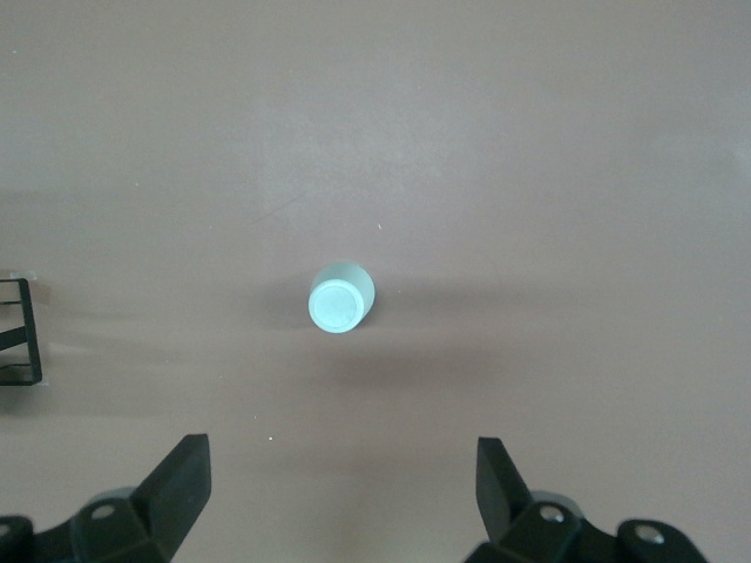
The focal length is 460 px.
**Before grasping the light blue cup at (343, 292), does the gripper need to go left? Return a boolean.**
True

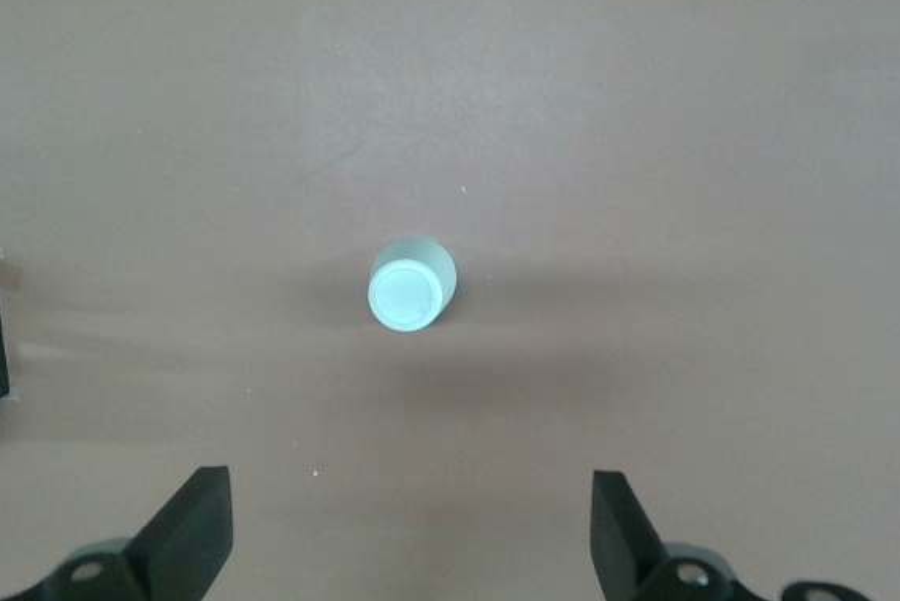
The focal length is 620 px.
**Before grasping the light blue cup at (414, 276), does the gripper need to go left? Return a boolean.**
True

